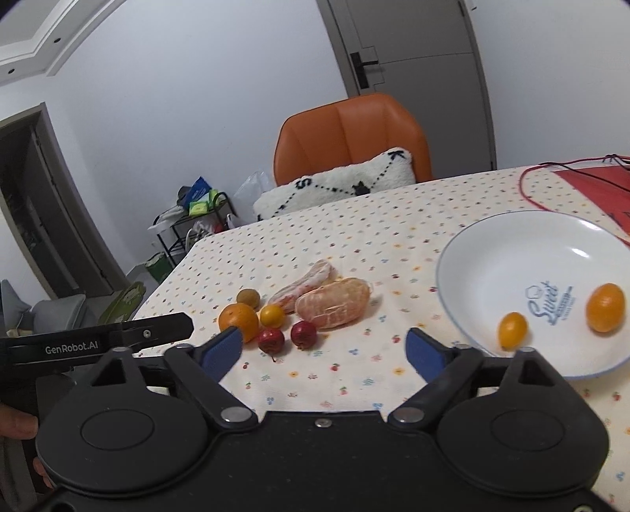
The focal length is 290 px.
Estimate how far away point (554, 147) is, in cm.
91.2
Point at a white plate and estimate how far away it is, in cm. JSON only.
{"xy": [539, 265], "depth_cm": 23.4}
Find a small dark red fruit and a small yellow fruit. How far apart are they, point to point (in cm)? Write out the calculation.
Small dark red fruit: pixel (302, 333), depth ≈ 25.2 cm
Small yellow fruit: pixel (512, 327), depth ≈ 17.5 cm
Gap across the image ≈ 15.5 cm
Depth gap = 25.2 - 17.5 = 7.7 cm
Total distance = sqrt(gap across the image^2 + depth gap^2) = sqrt(15.5^2 + 7.7^2) = 17.3 cm
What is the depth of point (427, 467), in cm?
4.0
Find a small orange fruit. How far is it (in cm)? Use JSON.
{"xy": [239, 315], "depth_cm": 27.5}
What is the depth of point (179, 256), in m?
2.193
